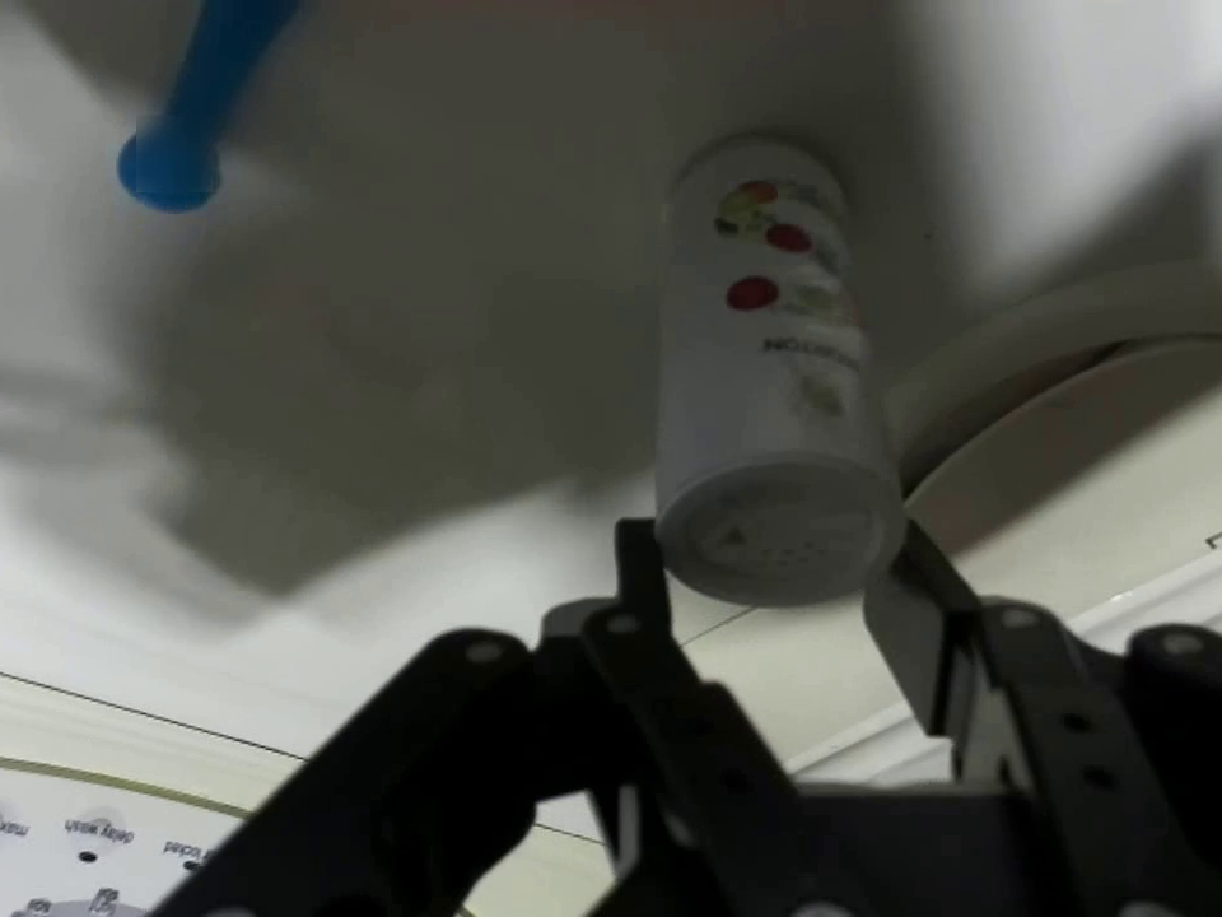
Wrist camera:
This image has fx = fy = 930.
> Tell me the distance from the viewpoint to the blue rod. In centimetres, please. Leave out the unit.
18.3
> Would you say the white bottle is wider than 7 centimetres? Yes or no?
no
> how far is the white bottle at pixel (760,395) from the blue rod at pixel (199,117) in real life
In centimetres, please. Leave out the unit.
12.4
